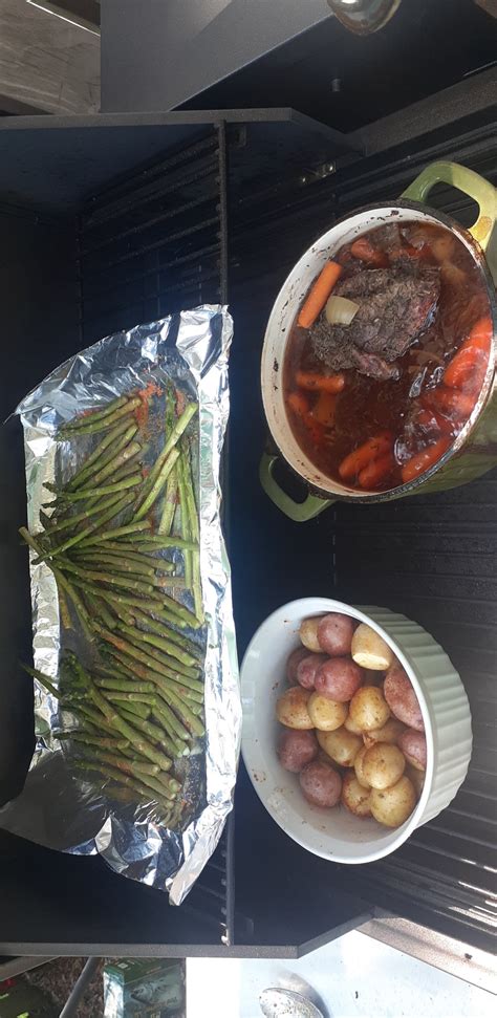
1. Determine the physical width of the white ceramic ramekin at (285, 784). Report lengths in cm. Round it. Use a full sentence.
The white ceramic ramekin at (285, 784) has a width of 21 centimetres.
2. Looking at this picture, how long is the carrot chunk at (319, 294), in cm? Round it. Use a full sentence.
Measured along its longest side, the carrot chunk at (319, 294) is about 6 centimetres.
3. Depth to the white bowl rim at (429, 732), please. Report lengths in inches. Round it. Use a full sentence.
The estimated depth of the white bowl rim at (429, 732) from the camera is 34 inches.
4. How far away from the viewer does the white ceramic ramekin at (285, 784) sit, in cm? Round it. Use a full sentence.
The white ceramic ramekin at (285, 784) is at a depth of 96 centimetres.
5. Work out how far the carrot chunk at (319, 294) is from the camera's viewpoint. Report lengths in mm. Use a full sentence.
The carrot chunk at (319, 294) has a depth from the camera of 916 millimetres.
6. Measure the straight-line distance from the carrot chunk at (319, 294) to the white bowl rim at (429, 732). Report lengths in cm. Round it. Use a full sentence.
The distance separating the carrot chunk at (319, 294) and the white bowl rim at (429, 732) is roughly 34 centimetres.
